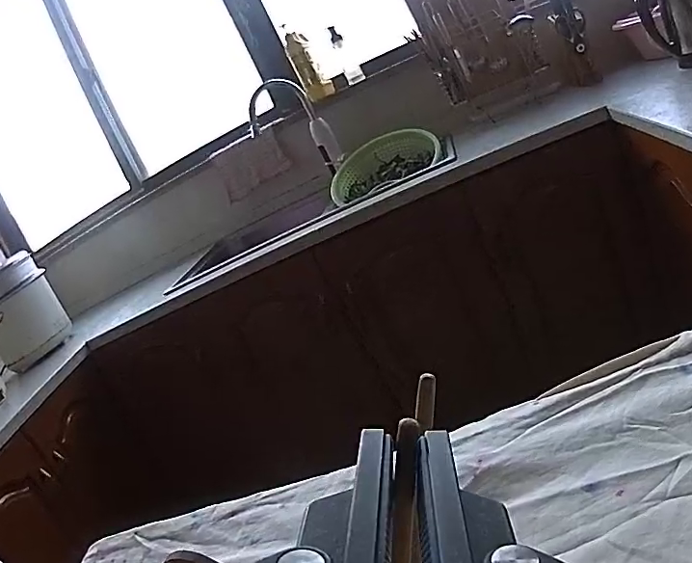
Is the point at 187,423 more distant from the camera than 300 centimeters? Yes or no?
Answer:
no
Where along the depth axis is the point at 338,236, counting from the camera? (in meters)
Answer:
1.296
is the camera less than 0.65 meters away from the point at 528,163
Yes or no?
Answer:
no
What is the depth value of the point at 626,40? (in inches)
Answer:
56.4
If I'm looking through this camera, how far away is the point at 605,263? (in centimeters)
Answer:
122.0
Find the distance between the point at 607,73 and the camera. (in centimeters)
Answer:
142.6
